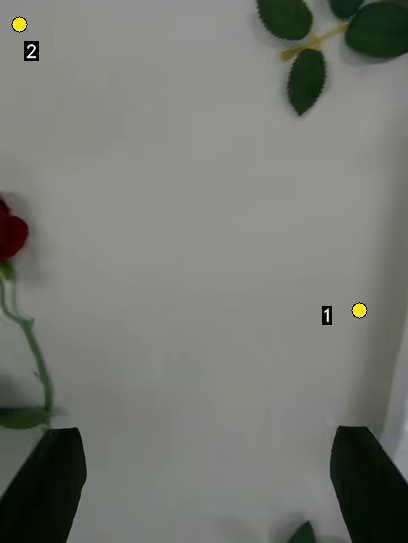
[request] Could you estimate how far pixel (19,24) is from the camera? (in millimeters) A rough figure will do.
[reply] 297 millimetres
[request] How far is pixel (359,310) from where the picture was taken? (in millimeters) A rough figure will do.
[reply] 281 millimetres
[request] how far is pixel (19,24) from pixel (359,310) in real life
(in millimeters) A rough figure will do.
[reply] 392 millimetres
